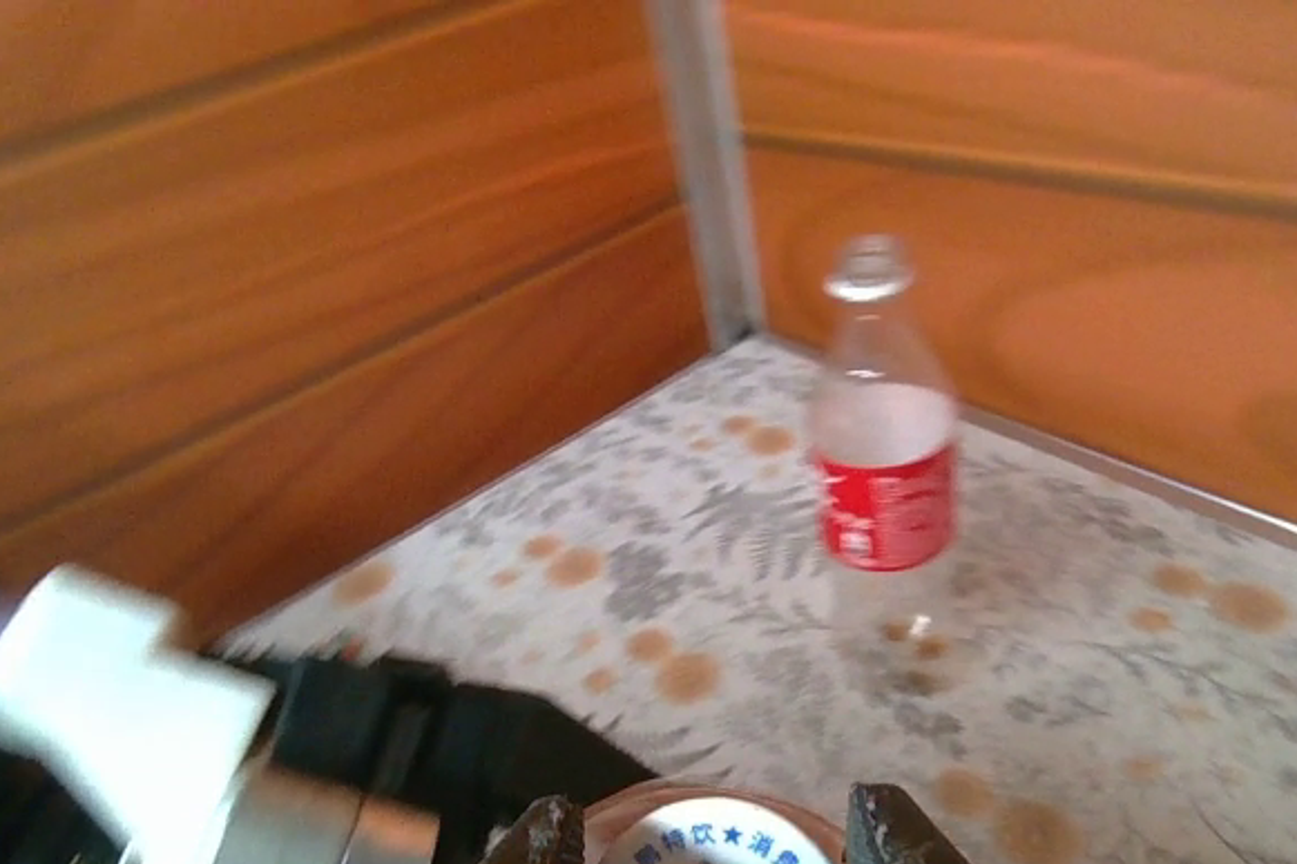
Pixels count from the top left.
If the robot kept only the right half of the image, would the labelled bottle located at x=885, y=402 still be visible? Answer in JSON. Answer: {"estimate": "yes"}
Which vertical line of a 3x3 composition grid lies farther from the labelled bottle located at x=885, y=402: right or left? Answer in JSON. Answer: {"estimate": "left"}
